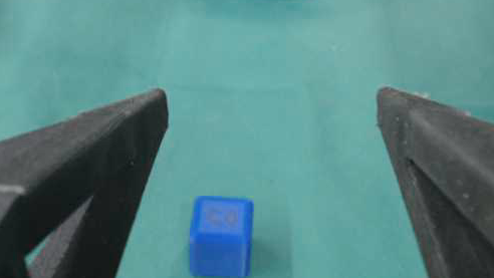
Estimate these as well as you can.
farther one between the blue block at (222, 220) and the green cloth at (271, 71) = The green cloth
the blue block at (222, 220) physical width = 0.04 metres
